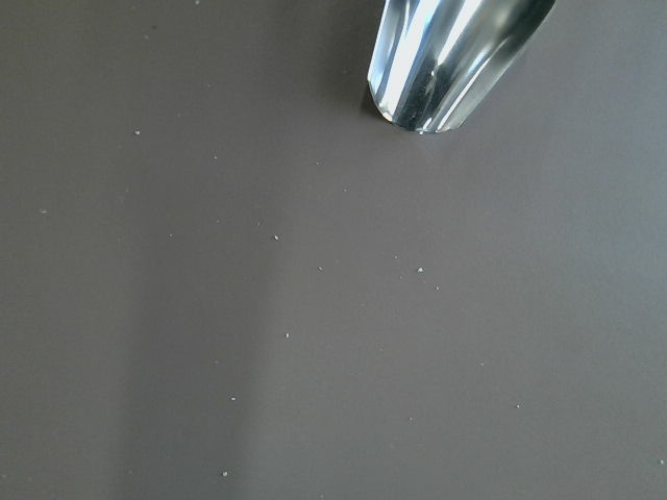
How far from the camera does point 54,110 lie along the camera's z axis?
0.33 m

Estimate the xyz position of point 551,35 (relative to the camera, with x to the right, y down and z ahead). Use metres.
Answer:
(0.147, -0.144, 0.325)

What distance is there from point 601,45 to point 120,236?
1.163ft

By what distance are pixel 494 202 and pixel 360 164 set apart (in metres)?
0.10

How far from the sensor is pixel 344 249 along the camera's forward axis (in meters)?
0.34

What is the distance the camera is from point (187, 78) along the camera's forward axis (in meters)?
0.33

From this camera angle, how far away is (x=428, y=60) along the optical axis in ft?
1.00

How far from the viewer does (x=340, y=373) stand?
34.2 centimetres

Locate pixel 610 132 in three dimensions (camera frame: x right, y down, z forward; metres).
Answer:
(0.189, -0.079, 0.330)

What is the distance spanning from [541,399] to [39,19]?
436 millimetres

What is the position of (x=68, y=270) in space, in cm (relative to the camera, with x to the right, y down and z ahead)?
(-18.6, 1.5, 33.6)

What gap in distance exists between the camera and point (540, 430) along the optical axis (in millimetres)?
345

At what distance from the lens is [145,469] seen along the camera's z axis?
13.65 inches

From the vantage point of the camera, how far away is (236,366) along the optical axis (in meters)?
0.34

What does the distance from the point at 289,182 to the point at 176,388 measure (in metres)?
0.17

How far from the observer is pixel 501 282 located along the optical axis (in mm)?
337

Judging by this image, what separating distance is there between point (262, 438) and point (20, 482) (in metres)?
0.18

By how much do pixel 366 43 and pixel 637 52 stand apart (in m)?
0.18
